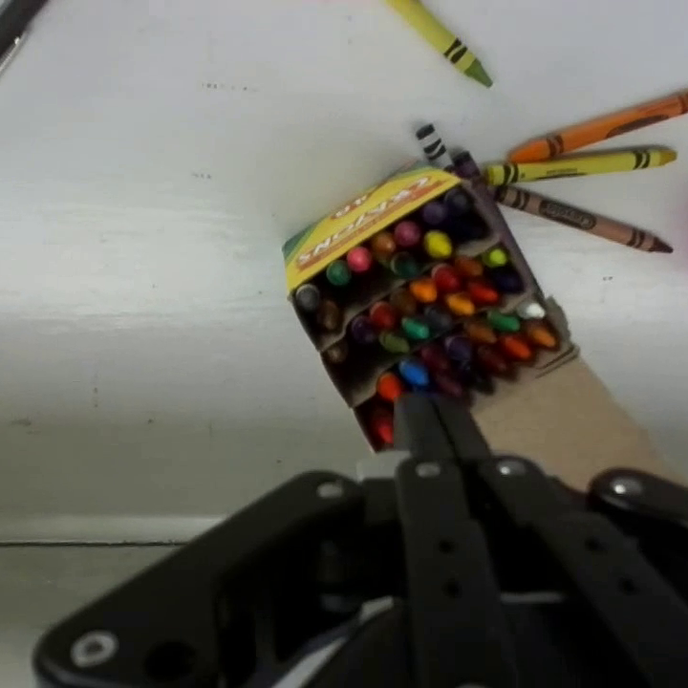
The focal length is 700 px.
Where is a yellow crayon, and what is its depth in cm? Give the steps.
Position in the image: (634, 159)
Edge pixels: (486, 176), (676, 154)
Apparent size = √((676 - 486)² + (176 - 154)²) = 191 px
True size ≈ 8.6 cm
Depth = focal length · true size / apparent size = 700 · 8.6 / 191 = 31.5 cm
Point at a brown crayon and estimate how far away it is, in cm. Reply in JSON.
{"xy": [525, 202], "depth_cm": 32.1}
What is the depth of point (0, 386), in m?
0.348
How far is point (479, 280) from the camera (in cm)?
23.1
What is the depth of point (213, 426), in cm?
36.1
